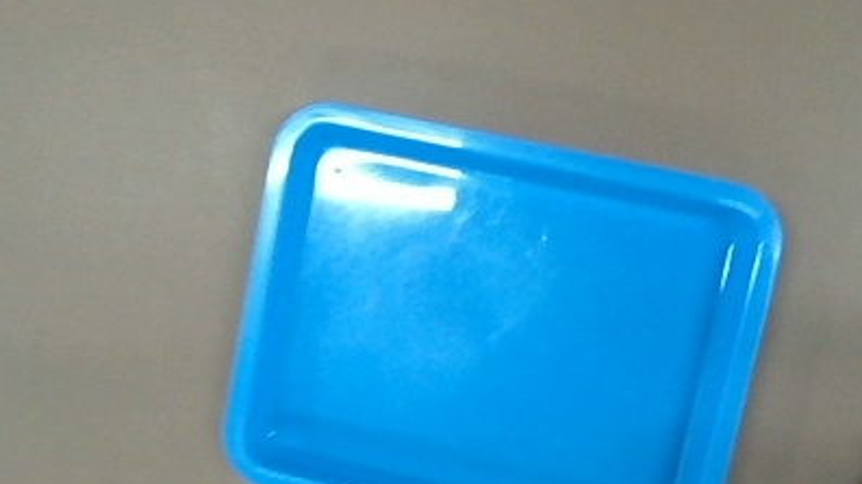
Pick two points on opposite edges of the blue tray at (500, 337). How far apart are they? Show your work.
True size ≈ 33.1 cm
Edge pixels: (251, 279), (744, 394)
Size in pixels = √((744 − 251)² + (394 − 279)²) = 506 px
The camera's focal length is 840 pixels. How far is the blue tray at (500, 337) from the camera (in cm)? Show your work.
Depth = focal length × true size / size in pixels = 840 × 33.1 / 506 = 54.9 cm
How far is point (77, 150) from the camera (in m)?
0.59
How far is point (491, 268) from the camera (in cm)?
57.2
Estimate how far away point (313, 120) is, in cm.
54.7
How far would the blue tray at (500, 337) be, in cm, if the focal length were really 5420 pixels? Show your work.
Depth = focal length × true size / size in pixels = 5420 × 33.1 / 506 = 354.5 cm
